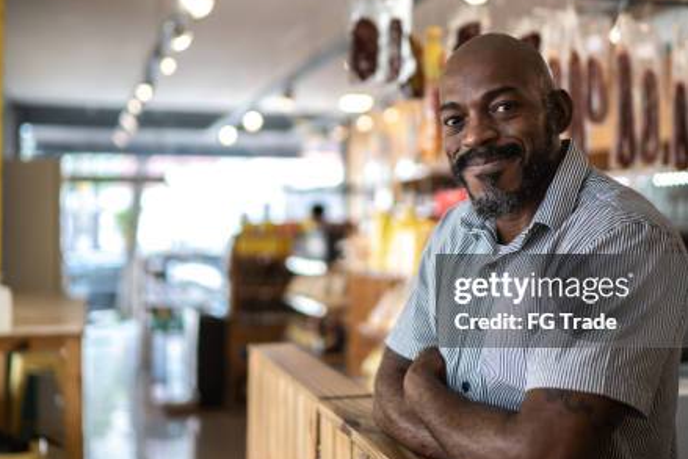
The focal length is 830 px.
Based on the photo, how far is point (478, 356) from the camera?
165 cm

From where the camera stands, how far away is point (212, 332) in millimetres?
7783

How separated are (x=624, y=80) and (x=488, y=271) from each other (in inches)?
89.0

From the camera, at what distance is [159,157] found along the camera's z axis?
16.6 m

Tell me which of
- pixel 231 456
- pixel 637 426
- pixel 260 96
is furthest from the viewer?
pixel 260 96

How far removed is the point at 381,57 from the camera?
10.8 feet

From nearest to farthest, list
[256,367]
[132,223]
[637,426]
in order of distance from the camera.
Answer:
1. [637,426]
2. [256,367]
3. [132,223]

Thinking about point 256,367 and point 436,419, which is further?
point 256,367

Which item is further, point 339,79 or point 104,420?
point 339,79

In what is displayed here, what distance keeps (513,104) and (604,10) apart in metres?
4.77

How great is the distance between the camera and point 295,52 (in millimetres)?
9341

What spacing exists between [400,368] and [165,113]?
12634 millimetres

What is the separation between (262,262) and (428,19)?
9.38 ft

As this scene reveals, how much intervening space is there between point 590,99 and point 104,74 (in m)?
8.36

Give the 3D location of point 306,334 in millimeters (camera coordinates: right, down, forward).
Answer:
(-345, 961, 7652)

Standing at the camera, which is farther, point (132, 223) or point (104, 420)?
point (132, 223)

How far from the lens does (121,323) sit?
14.8 m

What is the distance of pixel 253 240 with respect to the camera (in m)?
8.19

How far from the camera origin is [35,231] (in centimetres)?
744

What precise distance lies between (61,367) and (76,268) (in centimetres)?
1210

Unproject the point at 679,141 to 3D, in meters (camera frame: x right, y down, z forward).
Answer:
(1.51, -0.40, 3.71)

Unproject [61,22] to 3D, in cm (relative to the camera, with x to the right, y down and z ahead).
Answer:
(-274, -201, 799)

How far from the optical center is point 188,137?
16488 mm
